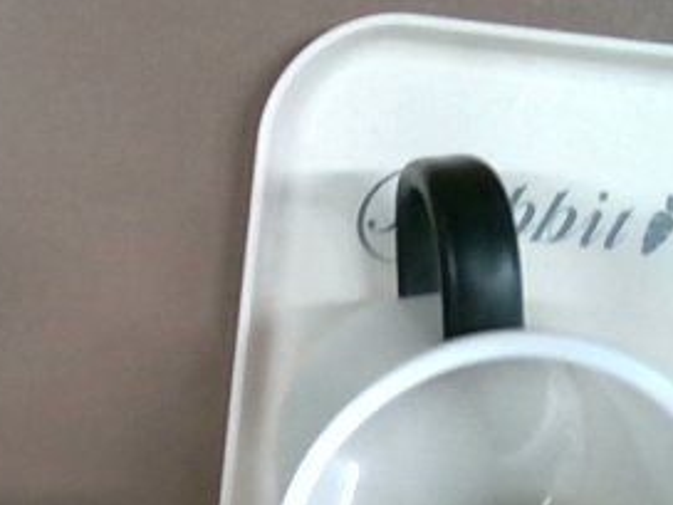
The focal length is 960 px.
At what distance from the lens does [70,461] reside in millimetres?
265

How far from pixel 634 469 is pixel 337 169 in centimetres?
10.8

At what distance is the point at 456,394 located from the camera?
0.27 m

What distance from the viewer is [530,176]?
266 mm

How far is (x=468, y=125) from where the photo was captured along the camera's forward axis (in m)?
0.26

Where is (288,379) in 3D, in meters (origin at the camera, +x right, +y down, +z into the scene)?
(-0.014, 0.036, 0.266)

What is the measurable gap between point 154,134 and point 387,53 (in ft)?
0.21

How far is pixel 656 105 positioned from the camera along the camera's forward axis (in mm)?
267

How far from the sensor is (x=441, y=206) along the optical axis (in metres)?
0.20

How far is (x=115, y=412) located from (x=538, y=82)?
0.14m

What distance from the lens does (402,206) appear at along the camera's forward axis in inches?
9.41

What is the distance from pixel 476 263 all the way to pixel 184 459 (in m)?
0.12

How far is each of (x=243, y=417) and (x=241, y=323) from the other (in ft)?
0.10

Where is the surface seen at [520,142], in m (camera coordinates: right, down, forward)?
(0.048, -0.028, 0.264)

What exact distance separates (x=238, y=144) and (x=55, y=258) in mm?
59

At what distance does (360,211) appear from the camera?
26.2 centimetres

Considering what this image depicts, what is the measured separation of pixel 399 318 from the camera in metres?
0.24

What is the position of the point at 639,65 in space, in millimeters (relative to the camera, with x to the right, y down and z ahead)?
(78, -48, 265)
